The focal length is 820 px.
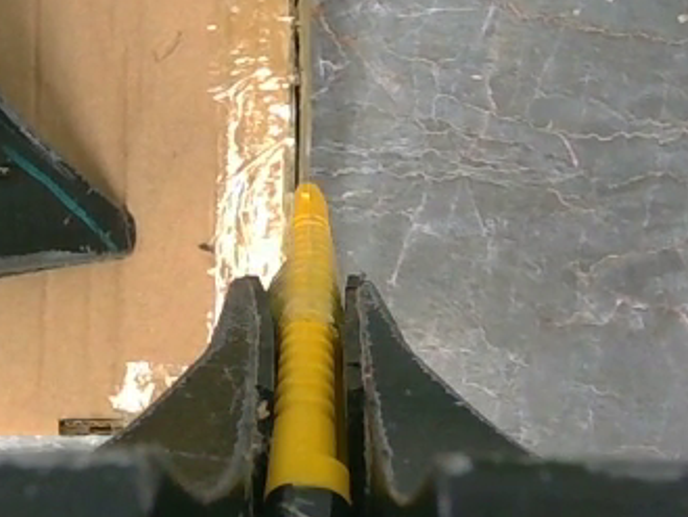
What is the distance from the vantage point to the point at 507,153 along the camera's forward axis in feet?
0.901

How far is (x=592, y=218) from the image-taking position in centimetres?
27.8

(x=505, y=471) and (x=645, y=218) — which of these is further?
(x=645, y=218)

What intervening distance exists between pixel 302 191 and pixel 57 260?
6.8 centimetres

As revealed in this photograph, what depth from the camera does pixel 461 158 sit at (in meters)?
0.274

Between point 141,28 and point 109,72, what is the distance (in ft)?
0.048

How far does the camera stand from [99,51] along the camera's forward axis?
216mm

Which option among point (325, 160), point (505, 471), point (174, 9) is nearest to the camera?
point (505, 471)

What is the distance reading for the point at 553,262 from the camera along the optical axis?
27.8 centimetres

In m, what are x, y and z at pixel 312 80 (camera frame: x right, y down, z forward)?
(-0.010, -0.059, 0.268)

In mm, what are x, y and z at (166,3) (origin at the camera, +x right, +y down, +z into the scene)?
(-48, -69, 215)

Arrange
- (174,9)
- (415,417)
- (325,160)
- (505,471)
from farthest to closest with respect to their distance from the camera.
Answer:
(325,160), (174,9), (415,417), (505,471)

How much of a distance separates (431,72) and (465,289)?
74 millimetres

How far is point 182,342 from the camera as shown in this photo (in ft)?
0.721

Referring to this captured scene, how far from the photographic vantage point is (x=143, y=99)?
21.8cm

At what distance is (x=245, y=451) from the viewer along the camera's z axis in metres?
0.080

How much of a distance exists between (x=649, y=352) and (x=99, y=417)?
181 millimetres

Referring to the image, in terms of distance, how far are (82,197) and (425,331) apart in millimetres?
123

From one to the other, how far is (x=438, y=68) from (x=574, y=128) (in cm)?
5.1

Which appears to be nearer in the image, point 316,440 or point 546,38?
point 316,440

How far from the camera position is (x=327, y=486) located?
0.086 meters

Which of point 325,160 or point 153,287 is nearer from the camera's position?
point 153,287

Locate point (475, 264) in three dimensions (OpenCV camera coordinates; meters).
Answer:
(0.044, 0.002, 0.276)
